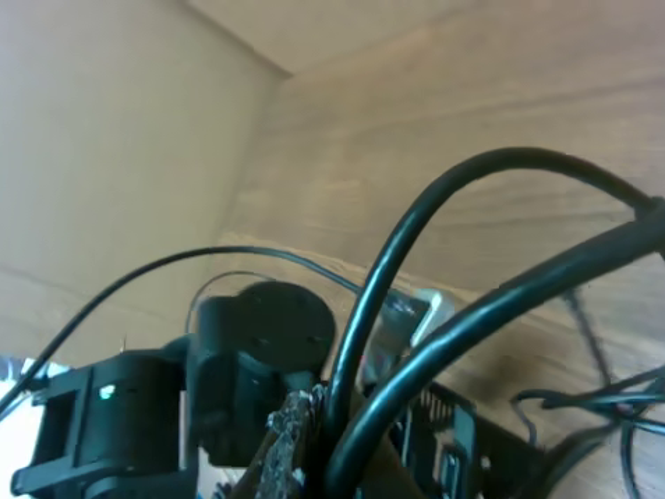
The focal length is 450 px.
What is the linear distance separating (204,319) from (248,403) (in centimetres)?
4.7

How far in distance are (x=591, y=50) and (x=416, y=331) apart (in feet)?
1.107

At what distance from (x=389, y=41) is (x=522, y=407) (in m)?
0.591

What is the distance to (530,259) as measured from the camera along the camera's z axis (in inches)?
15.88

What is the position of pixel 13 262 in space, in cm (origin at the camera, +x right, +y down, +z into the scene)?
(-57.9, 2.4, 82.3)

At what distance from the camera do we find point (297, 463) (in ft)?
0.208

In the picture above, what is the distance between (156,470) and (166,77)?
2.836ft

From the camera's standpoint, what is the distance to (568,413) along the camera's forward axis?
33.7 centimetres

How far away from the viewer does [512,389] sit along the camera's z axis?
377 mm

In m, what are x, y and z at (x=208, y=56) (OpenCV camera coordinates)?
(-0.262, -0.408, 0.955)

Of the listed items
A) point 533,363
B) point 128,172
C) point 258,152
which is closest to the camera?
point 533,363

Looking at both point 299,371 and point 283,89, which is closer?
point 299,371

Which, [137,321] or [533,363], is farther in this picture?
[137,321]

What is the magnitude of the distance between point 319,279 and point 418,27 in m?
0.405

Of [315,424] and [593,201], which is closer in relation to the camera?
[315,424]

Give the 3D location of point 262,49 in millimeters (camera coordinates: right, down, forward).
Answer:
(-149, -429, 966)

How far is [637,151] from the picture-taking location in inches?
14.14

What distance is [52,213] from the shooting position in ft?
2.773

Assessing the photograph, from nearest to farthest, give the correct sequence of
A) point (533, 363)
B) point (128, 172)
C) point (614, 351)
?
point (614, 351), point (533, 363), point (128, 172)

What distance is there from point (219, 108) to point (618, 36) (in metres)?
0.780

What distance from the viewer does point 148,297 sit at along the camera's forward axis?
96.1 centimetres

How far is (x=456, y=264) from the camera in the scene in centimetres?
46.8

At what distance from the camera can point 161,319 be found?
3.226ft
